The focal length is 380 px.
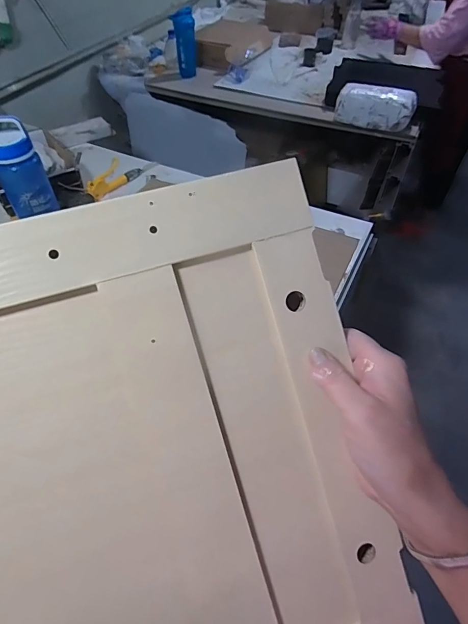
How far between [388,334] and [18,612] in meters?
2.405

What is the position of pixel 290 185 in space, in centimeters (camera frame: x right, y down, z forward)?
(4.0, -8.9, 26.9)

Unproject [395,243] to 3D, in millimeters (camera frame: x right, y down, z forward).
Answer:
(1088, -462, 2577)

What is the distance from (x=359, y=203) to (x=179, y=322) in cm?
185.8

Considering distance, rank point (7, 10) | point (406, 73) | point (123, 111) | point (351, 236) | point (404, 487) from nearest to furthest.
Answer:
point (404, 487)
point (351, 236)
point (7, 10)
point (406, 73)
point (123, 111)

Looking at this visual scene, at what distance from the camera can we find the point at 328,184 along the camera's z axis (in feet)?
6.822

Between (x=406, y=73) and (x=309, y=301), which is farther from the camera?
(x=406, y=73)

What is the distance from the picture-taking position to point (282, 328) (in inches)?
10.59

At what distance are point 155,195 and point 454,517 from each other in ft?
0.895

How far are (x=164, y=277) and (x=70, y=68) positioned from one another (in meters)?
1.838

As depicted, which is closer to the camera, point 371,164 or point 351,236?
point 351,236

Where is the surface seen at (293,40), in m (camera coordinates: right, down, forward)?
(0.292, -1.338, 1.881)

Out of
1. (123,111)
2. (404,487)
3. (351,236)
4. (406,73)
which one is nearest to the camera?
(404,487)

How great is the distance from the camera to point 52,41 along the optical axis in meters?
1.498

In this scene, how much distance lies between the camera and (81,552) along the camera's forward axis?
244mm

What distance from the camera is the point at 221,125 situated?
5.371 feet

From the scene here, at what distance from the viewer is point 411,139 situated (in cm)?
137.3

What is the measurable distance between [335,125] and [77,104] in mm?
1189

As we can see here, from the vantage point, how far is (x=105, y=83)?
5.654ft

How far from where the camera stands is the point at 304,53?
5.838 ft

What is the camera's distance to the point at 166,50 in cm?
178.6

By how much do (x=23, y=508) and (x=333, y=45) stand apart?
2.337 metres

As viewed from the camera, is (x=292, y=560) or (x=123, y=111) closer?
(x=292, y=560)
